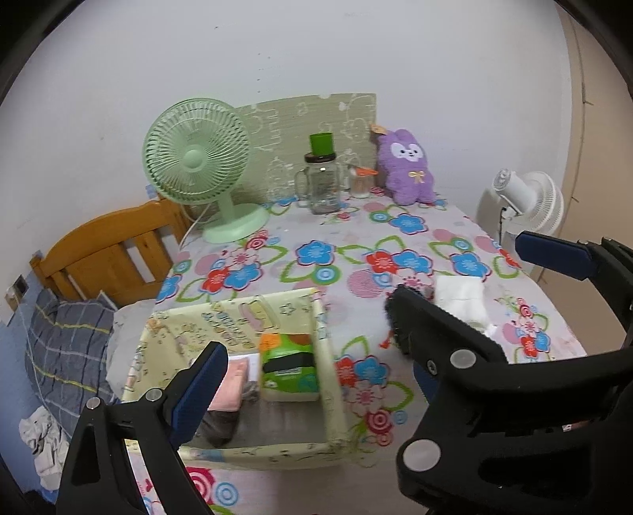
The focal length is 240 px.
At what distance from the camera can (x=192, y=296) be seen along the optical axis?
0.394 meters

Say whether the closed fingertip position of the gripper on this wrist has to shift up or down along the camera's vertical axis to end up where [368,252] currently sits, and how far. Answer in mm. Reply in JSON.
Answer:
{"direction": "up", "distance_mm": 78}

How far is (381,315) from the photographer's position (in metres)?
0.324

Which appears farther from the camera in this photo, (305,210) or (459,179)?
(459,179)

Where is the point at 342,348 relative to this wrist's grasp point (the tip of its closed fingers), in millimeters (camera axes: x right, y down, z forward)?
(30, 54, 162)

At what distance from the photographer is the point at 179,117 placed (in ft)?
0.995

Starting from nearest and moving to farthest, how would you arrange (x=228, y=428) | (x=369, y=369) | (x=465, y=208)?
(x=228, y=428), (x=369, y=369), (x=465, y=208)

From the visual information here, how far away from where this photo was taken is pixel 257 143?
55.7 centimetres

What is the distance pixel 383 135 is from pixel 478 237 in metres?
0.363

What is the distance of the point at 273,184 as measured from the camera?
0.637m

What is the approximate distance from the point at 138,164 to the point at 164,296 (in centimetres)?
42.8

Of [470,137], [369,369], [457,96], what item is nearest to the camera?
[369,369]

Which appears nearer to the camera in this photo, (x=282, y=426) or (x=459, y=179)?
(x=282, y=426)

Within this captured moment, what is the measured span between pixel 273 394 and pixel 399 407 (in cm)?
13.4

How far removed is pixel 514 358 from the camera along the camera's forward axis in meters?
0.233

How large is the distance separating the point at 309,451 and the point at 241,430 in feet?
0.419

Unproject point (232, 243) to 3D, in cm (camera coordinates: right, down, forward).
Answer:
(-19.1, -7.3, 51.3)

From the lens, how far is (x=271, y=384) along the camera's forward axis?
20.7 cm

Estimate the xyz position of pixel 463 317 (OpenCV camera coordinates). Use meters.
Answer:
(0.166, 0.047, 0.242)

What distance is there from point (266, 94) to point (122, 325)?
2.344 feet

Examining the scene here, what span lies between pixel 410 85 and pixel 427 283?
0.563m

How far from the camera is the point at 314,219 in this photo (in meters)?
0.548

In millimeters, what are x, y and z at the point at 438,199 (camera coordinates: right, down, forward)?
(332, -215, 592)

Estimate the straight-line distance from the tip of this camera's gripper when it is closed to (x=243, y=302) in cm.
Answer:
12.8

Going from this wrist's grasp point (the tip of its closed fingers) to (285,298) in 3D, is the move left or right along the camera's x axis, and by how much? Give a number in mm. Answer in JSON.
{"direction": "left", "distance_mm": 32}

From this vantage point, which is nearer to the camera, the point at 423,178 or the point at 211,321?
the point at 211,321

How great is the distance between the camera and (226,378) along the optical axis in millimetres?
232
